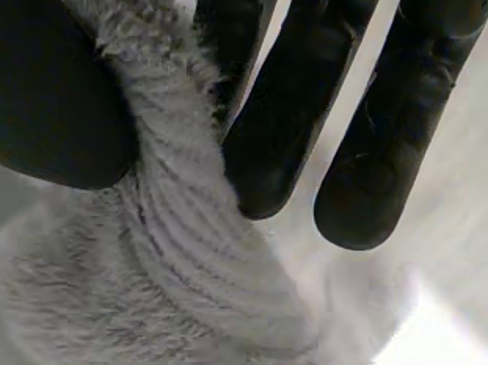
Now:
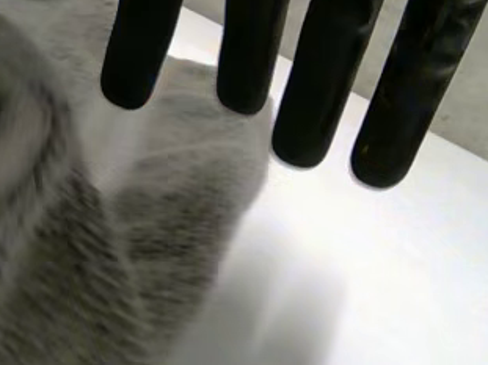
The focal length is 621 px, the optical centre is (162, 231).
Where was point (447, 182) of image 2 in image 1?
out of view
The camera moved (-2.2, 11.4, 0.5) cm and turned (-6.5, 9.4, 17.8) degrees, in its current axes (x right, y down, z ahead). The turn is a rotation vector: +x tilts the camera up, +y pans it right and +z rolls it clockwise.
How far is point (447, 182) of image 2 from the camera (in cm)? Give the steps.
In image 1: out of view, so can't triangulate
Depth by eye ~ 53.0 cm
